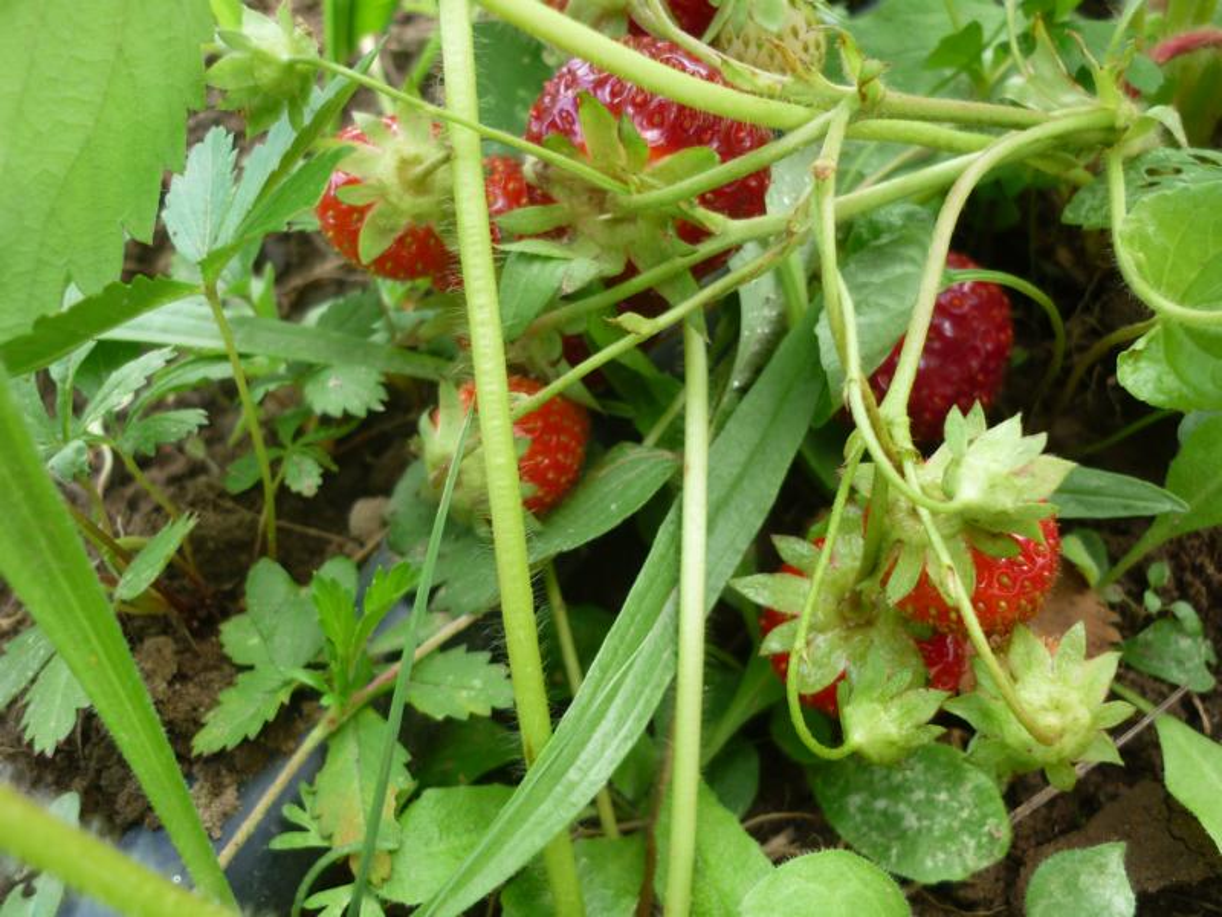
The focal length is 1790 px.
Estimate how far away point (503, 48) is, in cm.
27.3
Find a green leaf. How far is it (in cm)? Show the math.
Location: (272, 340)
Opposite edges: (107, 333), (443, 364)
Size in pixels = sqrt((443 - 107)^2 + (364 - 333)^2) = 337 px
Real size ≈ 5.0 cm
Depth = focal length * real size / size in pixels = 1790 * 5.0 / 337 = 26.6 cm
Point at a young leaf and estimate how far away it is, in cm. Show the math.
Location: (917, 813)
Opposite edges: (813, 787), (1010, 835)
Size in pixels = sqrt((1010 - 813)^2 + (835 - 787)^2) = 203 px
Real size ≈ 2.6 cm
Depth = focal length * real size / size in pixels = 1790 * 2.6 / 203 = 22.9 cm
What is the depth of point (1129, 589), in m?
0.264
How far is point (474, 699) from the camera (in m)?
0.232
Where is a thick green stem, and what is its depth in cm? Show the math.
Location: (943, 248)
Opposite edges: (885, 416), (1062, 116)
Size in pixels = sqrt((1062 - 885)^2 + (416 - 116)^2) = 348 px
Real size ≈ 4.3 cm
Depth = focal length * real size / size in pixels = 1790 * 4.3 / 348 = 22.1 cm
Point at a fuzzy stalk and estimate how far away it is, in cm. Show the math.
Location: (246, 413)
Opposite edges: (210, 281), (274, 557)
Size in pixels = sqrt((274 - 210)^2 + (557 - 281)^2) = 283 px
Real size ≈ 4.0 cm
Depth = focal length * real size / size in pixels = 1790 * 4.0 / 283 = 25.3 cm
